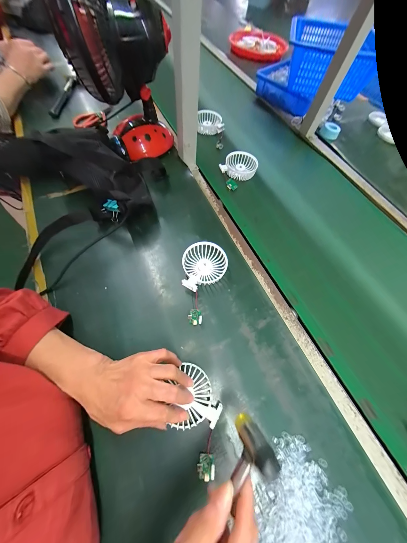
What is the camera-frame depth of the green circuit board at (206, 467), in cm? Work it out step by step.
Edge pixels: (206, 452), (206, 482)
Actual span across the line of sight ≈ 4.3 cm
Span in the image = 482 − 452 = 30 px
Focal length ≈ 190 px
Depth = focal length × actual span / span in the image = 190 × 4.3 / 30 = 27.2 cm
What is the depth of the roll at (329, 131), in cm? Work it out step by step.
Edge pixels: (321, 125), (337, 137)
Actual span across the line of sight ≈ 6.7 cm
Span in the image = √((337 − 321)² + (137 − 125)²) = 20 px
Depth = focal length × actual span / span in the image = 190 × 6.7 / 20 = 63.6 cm
